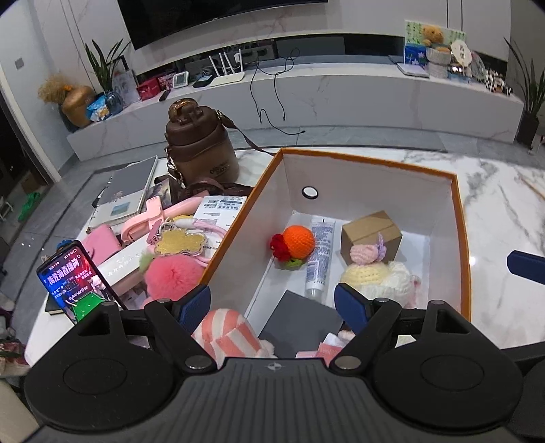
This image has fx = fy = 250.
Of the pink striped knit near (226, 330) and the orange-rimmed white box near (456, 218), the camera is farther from the orange-rimmed white box.
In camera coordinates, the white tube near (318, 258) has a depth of 308 millimeters.
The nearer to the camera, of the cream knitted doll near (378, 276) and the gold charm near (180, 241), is the cream knitted doll.
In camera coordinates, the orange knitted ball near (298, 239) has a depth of 300 millimeters.
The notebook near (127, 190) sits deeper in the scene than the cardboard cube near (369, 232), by 234 millimeters.
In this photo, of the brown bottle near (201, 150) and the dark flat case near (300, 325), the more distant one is the brown bottle.
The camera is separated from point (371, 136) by 1193 millimeters.
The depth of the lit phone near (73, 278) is 199 millimeters.
